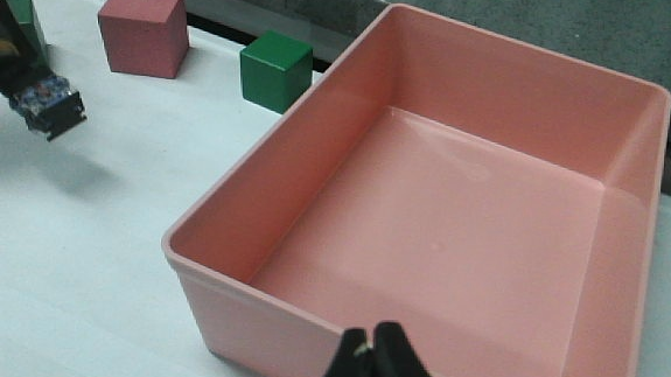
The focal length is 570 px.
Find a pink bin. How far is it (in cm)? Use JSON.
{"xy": [458, 188], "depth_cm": 49.1}
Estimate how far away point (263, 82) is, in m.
0.52
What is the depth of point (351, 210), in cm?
45.7
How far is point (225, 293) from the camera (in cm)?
29.1
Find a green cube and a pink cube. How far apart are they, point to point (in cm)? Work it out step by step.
Green cube: pixel (275, 62), depth ≈ 50.6 cm
Pink cube: pixel (141, 19), depth ≈ 50.7 cm
Gap across the image ≈ 12.3 cm
Depth gap = 50.7 - 50.6 = 0.1 cm
Total distance = √(gap across the image² + depth gap²) = √(12.3² + 0.1²) = 12.3 cm
